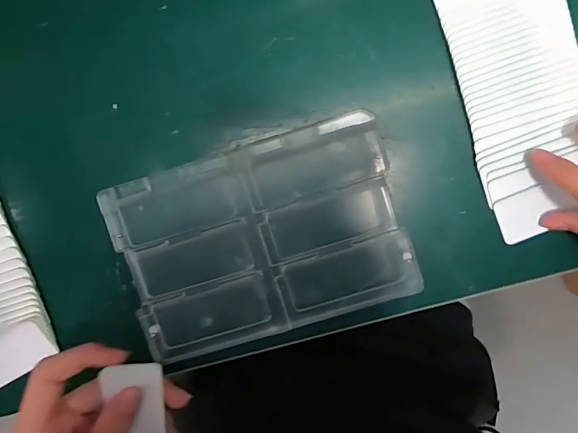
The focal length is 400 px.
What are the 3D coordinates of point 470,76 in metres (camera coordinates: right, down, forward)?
(0.127, -0.098, 0.267)

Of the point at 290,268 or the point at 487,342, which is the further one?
the point at 487,342

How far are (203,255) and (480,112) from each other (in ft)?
0.726

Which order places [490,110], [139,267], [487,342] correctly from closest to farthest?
[490,110]
[139,267]
[487,342]

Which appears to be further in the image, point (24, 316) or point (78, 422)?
point (24, 316)

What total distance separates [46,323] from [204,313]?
0.123m

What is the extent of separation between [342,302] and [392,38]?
0.193m

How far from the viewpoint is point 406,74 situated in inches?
10.88

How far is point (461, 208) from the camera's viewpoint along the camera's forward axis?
11.30 inches

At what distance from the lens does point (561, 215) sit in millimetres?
269

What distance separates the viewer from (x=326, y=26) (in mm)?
276

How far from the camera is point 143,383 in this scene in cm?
27.7

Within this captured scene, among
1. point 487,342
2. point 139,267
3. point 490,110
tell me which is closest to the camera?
point 490,110

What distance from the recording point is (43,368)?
256mm

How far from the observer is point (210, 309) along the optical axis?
1.006 ft

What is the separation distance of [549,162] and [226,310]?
246mm

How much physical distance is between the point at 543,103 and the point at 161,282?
297 millimetres

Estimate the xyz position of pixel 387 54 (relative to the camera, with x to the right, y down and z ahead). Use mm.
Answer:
(70, -116, 275)

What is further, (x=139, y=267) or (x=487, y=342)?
(x=487, y=342)

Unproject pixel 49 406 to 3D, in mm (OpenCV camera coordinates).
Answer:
(-139, 110, 254)

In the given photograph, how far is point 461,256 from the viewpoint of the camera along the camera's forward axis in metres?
0.292

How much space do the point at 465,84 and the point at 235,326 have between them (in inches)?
9.52

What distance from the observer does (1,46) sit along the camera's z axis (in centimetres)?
31.3
